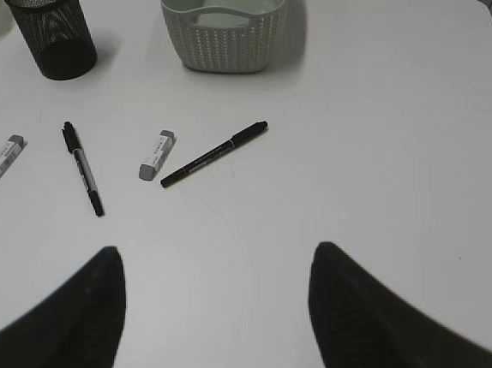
**The basket @ (x=219, y=36): how far above or below the gripper axis, as the wrist camera sees it?
a) down 3.4 cm
b) up 3.4 cm**
b

**Moving forward 70 cm along where it's aimed, does the hand stay short of the basket @ (x=219, y=36)?
a) Yes
b) No**
b

